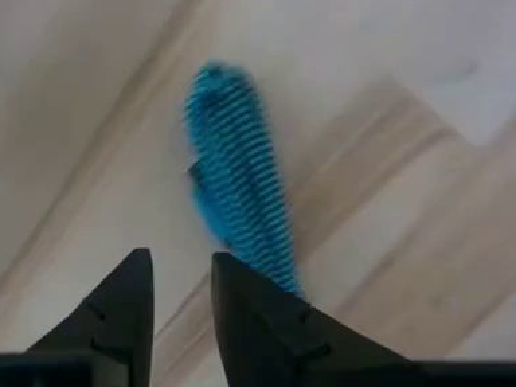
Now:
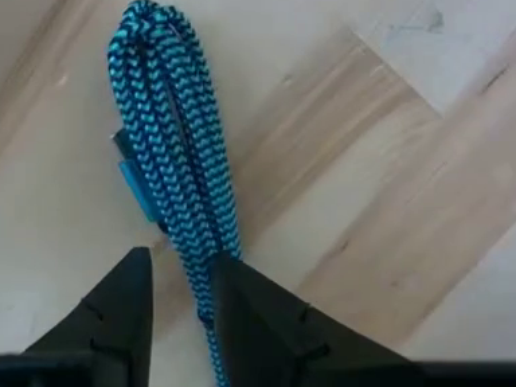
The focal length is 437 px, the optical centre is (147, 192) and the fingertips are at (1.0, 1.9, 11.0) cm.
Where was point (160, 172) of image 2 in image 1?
[227, 199]
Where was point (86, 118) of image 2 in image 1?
[165, 155]
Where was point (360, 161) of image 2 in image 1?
[403, 190]
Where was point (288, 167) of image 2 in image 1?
[337, 193]
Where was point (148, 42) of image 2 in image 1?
[218, 96]
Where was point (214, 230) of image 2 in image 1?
[271, 245]
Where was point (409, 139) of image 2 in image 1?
[448, 171]
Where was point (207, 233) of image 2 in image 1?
[265, 248]
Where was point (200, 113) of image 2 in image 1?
[259, 151]
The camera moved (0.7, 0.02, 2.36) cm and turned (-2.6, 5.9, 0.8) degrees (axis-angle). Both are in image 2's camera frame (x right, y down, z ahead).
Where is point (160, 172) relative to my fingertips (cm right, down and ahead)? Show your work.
Match in image 1: (227, 199)
Lens distortion: small
Without the rotation = (227, 199) rotated by (2.6, -5.9, -0.8) degrees = (181, 178)
Disparity in x = 181 - 160 = 21 px
Pixels from centre = 181 - 147 = 34 px
Depth = (focal length * move right - pixels from centre * move ahead) / disparity = (437 * 0.7 - 34 * 2.36) / 21 = (305.9 - 80.24) / 21 = 225.66 / 21 = 10.7 cm
Right of the camera = (x - centre x) * depth / focal length = (160 - 147) * 10.7 / 437 = 0.3 cm
Down from the camera = (y - centre y) * depth / focal length = (172 - 192) * 10.7 / 437 = -0.5 cm
Offset = (right, down, depth) - fingertips = (0.3, -0.5, 10.7) - (1.0, 1.9, 11.0) = (-0.7, -2.4, -0.3) cm
Between the fingers? no
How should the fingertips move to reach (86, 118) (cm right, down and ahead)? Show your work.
Match in image 1: (165, 155)
Lens distortion: small
Without the rotation = (165, 155) rotated by (2.6, -5.9, -0.8) degrees = (119, 135)
Disparity in x = 119 - 86 = 33 px
Pixels from centre = 119 - 147 = -28 px
Depth = (focal length * move right - pixels from centre * move ahead) / disparity = (437 * 0.7 - (-28) * 2.36) / 33 = (305.9 - (-66.08)) / 33 = 371.98 / 33 = 11.3 cm
Right of the camera = (x - centre x) * depth / focal length = (86 - 147) * 11.3 / 437 = -1.6 cm
Down from the camera = (y - centre y) * depth / focal length = (118 - 192) * 11.3 / 437 = -1.9 cm
Offset = (right, down, depth) - fingertips = (-1.6, -1.9, 11.3) - (1.0, 1.9, 11.0) = (-2.6, -3.8, 0.3) cm
Between the fingers? no
